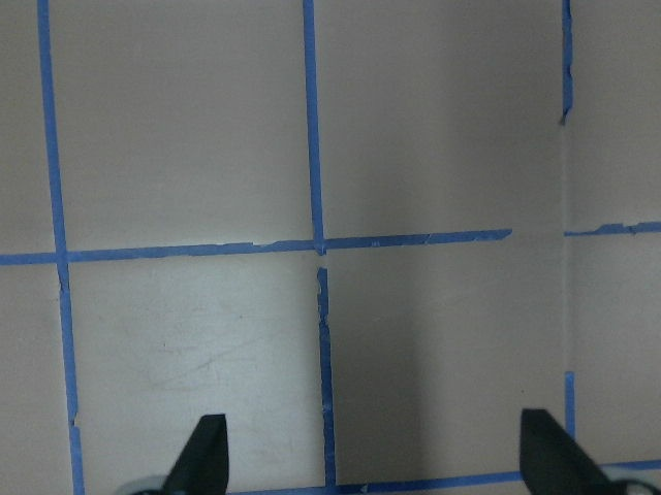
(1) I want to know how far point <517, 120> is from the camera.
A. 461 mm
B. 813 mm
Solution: A
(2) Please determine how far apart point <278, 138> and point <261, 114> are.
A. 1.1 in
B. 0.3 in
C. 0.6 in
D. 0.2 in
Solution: A
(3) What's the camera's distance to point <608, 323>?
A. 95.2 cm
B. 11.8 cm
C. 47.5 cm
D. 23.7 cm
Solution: C
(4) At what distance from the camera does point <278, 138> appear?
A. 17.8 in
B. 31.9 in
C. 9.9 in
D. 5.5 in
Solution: A
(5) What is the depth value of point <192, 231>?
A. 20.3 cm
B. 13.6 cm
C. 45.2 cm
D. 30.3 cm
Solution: C
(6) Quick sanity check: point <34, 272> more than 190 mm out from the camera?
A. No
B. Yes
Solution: B
